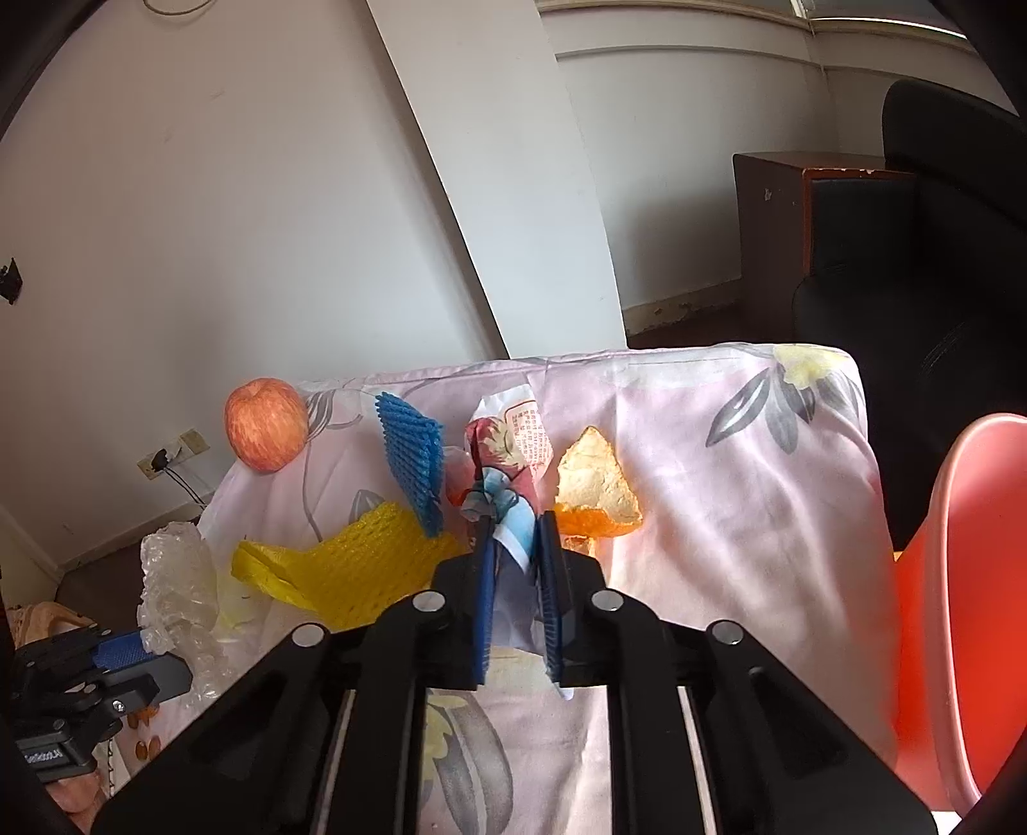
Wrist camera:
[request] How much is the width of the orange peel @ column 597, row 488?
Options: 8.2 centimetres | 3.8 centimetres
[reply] 3.8 centimetres
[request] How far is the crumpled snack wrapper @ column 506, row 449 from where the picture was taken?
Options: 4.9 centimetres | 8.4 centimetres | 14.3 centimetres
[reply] 14.3 centimetres
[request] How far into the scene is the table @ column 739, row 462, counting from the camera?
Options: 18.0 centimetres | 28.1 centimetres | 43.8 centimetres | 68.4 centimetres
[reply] 18.0 centimetres
